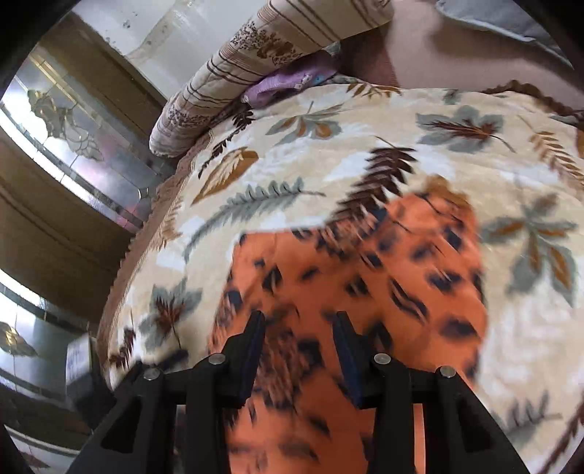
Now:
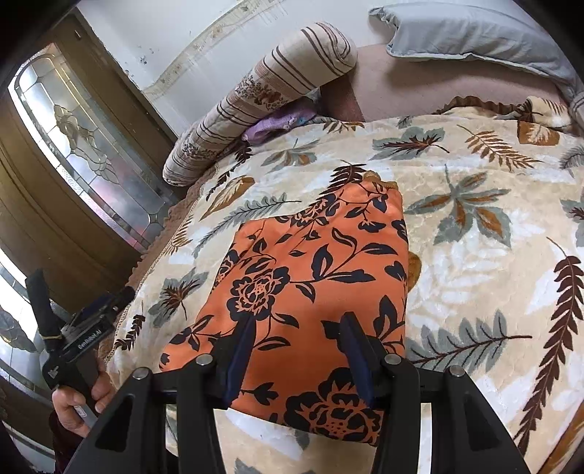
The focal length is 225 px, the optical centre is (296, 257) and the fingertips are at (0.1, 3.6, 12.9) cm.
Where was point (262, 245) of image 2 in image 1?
[275, 277]
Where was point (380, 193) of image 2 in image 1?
[453, 219]
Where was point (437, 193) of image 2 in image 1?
[510, 215]
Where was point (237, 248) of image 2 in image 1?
[239, 282]
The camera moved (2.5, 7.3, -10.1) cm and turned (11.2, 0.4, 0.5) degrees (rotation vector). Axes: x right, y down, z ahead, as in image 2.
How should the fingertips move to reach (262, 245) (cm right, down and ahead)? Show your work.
Match in image 1: (275, 277)
Lens distortion: small
With the camera's turn undone = (275, 277) rotated by (-11.2, -0.4, -0.5) degrees = (273, 323)
Shift in y = 323 - 245 = 78 px
Pixels from centre = 323 - 257 = 66 px
Depth = (focal length * move down - pixels from centre * move ahead) / shift = (225 * 7.3 - 66 * (-10.1)) / 78 = (1642.5 - (-666.6)) / 78 = 2309.1 / 78 = 29.6 cm
Right of the camera = (x - centre x) * depth / focal length = (262 - 296) * 29.6 / 225 = -4.5 cm
Down from the camera = (y - centre y) * depth / focal length = (245 - 257) * 29.6 / 225 = -1.6 cm
Offset = (right, down, depth) - fingertips = (-4.5, -1.6, 29.6) - (0.1, 3.6, 12.9) = (-4.6, -5.2, 16.7) cm
Between the fingers? no
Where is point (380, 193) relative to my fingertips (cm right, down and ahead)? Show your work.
Match in image 1: (453, 219)
Lens distortion: too large to triangulate
Estimated depth ~ 24.8 cm
Right of the camera ~ 10.0 cm
Down from the camera ~ -7.6 cm
Offset = (right, down, depth) - fingertips = (10.0, -7.6, 24.8) - (0.1, 3.6, 12.9) = (9.9, -11.2, 11.9) cm
Between the fingers? no
